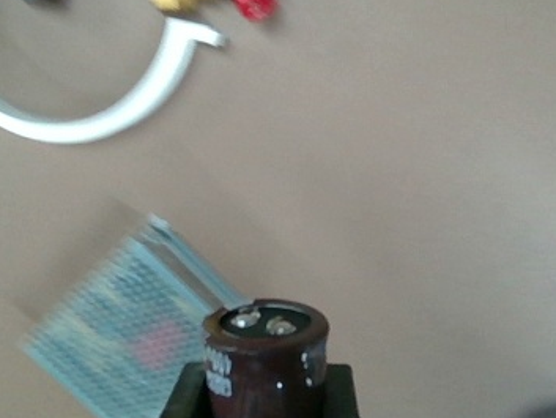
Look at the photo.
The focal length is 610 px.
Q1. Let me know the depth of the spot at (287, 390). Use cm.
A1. It's roughly 13.2 centimeters from the lens.

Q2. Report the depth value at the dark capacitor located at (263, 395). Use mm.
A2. 131 millimeters, roughly.

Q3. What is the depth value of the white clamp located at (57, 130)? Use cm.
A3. Somewhere near 38.1 centimeters.

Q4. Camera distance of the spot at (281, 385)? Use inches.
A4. Somewhere near 5.2 inches.

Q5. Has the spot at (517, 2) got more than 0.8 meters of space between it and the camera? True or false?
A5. false

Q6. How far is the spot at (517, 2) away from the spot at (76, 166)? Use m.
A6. Around 0.300 meters, point to point.

